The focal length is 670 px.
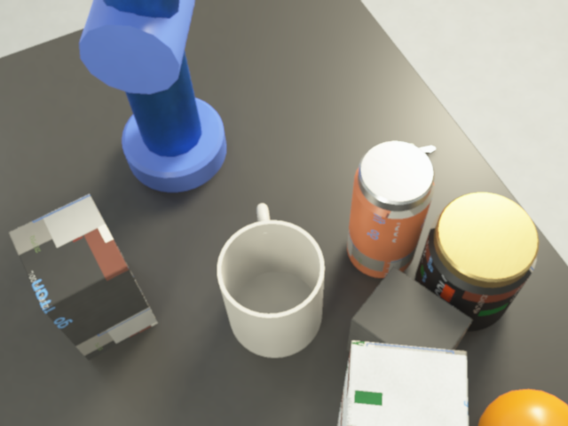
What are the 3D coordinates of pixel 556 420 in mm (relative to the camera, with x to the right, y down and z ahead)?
(201, 153, 496)

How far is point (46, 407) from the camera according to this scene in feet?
1.927

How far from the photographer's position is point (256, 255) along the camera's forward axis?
60.2 centimetres

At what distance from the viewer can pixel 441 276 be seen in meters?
0.544

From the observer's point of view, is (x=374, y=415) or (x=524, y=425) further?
(x=524, y=425)

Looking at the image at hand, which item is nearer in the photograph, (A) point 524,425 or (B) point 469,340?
(A) point 524,425

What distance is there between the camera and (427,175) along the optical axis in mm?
530

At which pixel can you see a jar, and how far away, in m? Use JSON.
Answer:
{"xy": [389, 207], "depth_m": 0.525}

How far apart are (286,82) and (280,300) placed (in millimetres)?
265

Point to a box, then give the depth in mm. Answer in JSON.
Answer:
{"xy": [82, 278], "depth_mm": 513}

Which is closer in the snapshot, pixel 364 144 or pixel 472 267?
pixel 472 267

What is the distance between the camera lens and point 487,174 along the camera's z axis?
69.3cm

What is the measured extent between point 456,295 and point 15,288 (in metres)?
0.407

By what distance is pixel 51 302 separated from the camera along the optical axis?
50.4cm

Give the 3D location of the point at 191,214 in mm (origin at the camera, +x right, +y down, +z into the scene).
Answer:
(-93, 1, 680)

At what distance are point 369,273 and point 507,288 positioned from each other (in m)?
0.138

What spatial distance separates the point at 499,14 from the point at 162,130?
4.665ft

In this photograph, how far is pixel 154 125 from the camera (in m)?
0.629

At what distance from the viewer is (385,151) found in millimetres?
542

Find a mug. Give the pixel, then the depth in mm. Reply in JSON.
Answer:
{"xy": [272, 285], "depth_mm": 634}
